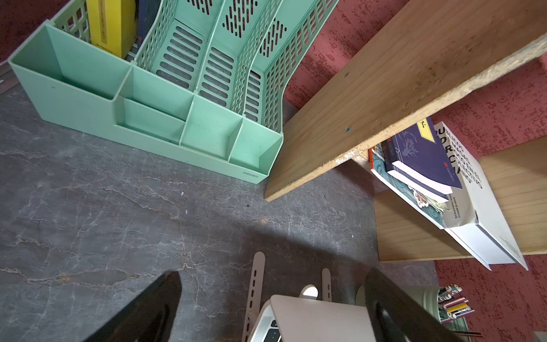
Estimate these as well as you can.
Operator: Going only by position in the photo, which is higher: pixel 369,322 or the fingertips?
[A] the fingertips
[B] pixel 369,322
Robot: A
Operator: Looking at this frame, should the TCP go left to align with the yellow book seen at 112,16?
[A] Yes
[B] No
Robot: A
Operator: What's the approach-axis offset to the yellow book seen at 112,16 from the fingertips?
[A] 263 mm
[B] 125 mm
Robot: A
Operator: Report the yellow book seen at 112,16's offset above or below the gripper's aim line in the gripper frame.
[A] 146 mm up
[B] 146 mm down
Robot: A
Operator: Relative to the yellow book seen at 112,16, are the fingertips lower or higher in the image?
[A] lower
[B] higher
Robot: A
